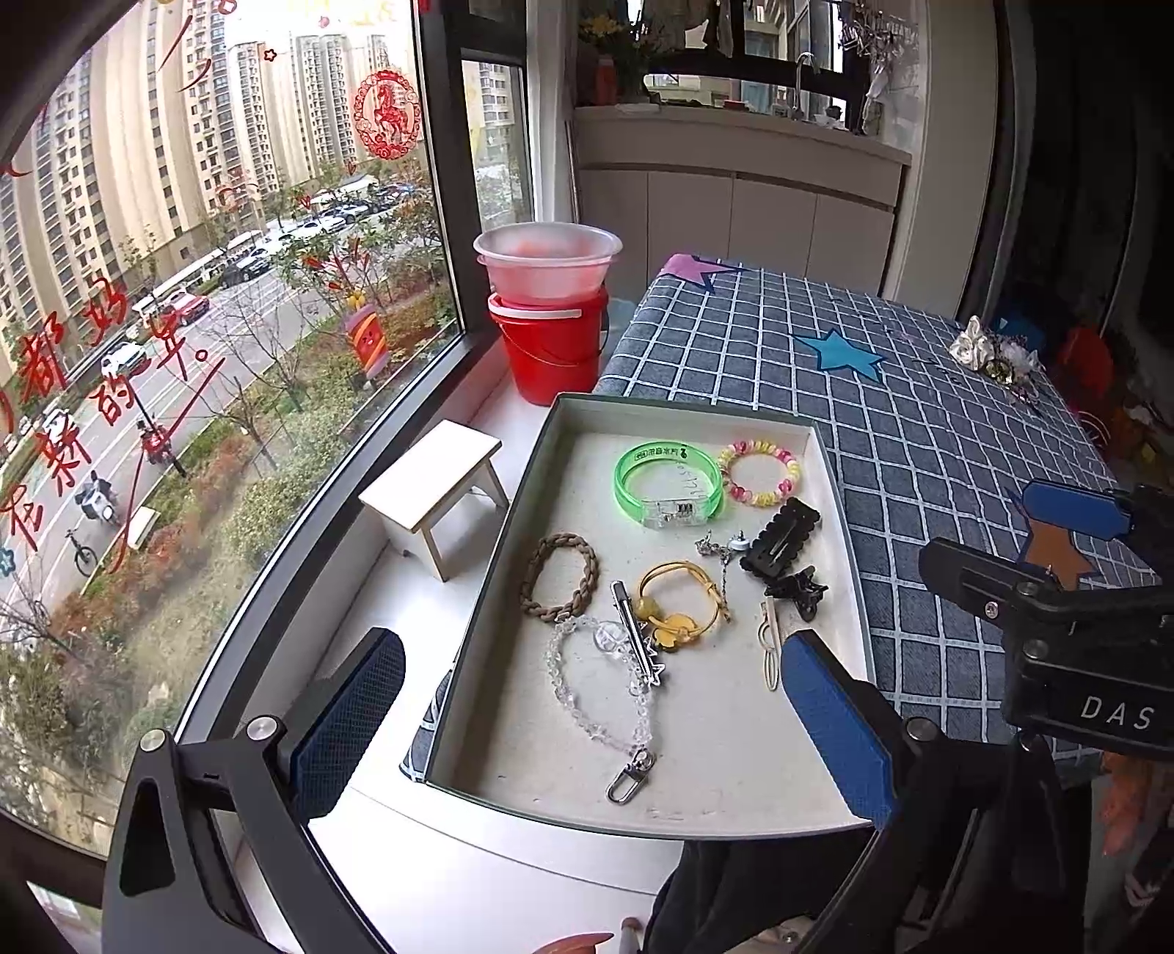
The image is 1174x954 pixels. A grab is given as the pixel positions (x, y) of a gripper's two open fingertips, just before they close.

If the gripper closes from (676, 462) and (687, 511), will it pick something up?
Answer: No

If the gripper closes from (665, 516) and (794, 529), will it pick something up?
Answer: No

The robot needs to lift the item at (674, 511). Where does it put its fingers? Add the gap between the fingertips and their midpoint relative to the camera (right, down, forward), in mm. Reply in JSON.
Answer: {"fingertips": [[604, 478], [730, 495]], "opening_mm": 90, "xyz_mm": [52, -11, 315]}

